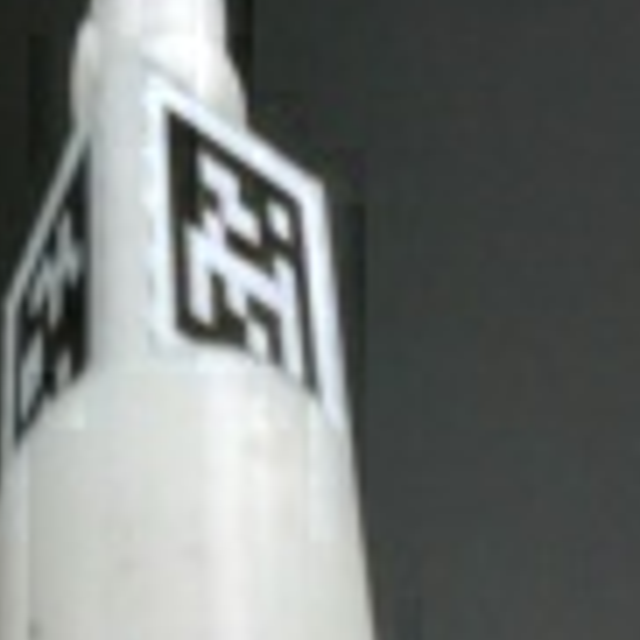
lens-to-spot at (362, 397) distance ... 165 millimeters.
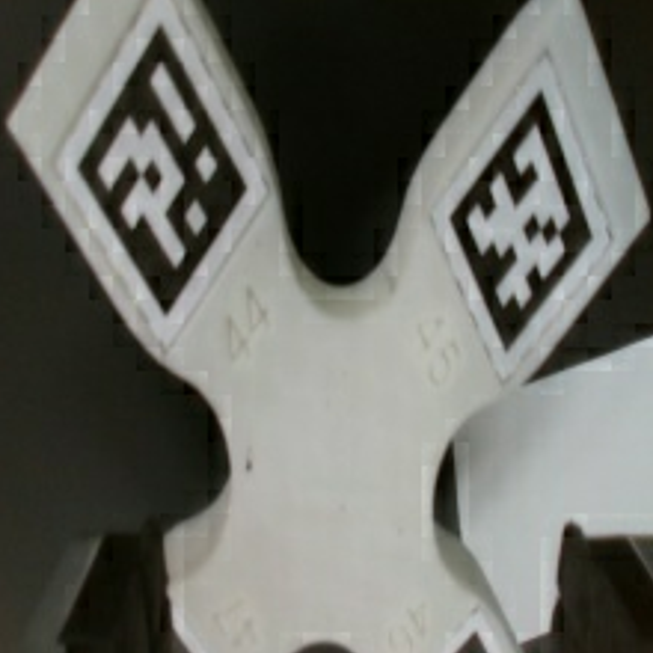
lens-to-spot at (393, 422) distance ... 91 millimeters.
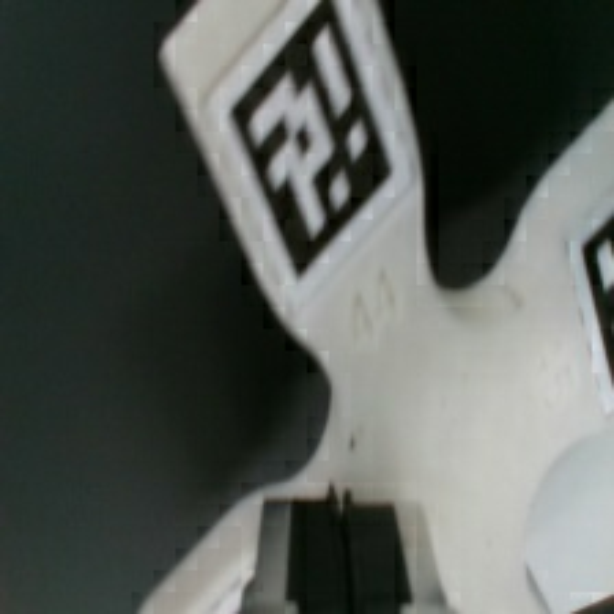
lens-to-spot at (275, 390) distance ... 121 millimeters.
